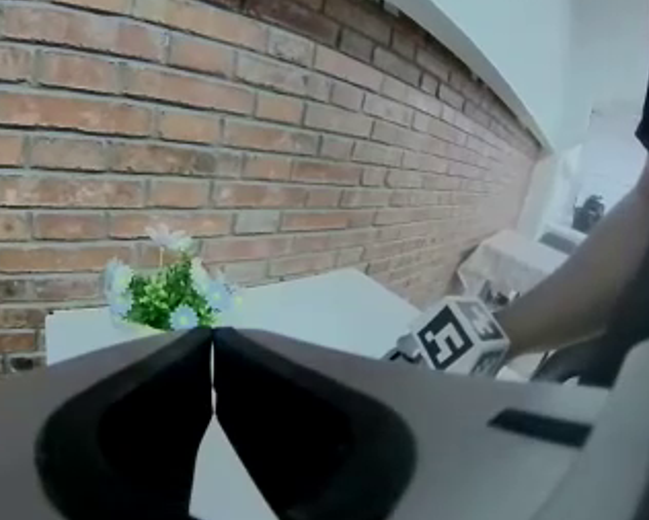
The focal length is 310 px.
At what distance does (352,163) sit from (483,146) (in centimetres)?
100.9

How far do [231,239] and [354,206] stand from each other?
38.0 cm

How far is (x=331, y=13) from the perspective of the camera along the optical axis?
52.2 centimetres

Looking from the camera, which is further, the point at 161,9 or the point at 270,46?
the point at 270,46

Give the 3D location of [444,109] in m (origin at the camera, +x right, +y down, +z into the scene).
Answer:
(0.435, -0.475, 1.015)

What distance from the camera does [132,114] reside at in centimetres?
35.0

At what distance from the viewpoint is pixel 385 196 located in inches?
37.48

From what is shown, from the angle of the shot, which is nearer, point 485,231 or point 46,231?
point 46,231

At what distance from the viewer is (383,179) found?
0.91 meters

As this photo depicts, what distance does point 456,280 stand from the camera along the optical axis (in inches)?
77.72

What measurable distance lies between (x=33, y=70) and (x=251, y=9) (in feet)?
1.21

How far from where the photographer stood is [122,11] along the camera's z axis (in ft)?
0.87

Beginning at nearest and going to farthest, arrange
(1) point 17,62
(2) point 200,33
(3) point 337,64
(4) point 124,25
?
(1) point 17,62 → (4) point 124,25 → (2) point 200,33 → (3) point 337,64

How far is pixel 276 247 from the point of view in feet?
2.34

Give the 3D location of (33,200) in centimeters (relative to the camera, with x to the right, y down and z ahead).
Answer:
(-40.1, -6.4, 30.2)

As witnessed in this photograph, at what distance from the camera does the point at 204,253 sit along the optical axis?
0.58m

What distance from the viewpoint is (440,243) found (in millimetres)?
1492

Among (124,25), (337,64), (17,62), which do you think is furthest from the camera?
(337,64)

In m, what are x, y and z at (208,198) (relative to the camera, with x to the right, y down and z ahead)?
(-0.203, -0.107, 0.521)

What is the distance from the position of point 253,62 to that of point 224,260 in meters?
0.39

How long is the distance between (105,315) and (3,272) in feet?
0.63

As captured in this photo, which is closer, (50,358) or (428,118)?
(50,358)

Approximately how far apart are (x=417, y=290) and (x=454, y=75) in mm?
933
